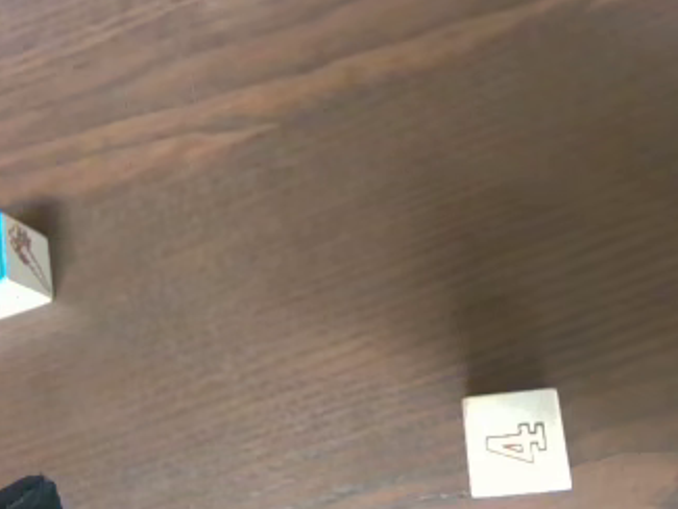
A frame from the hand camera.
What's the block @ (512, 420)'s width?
Around 2.9 cm, I'd say.
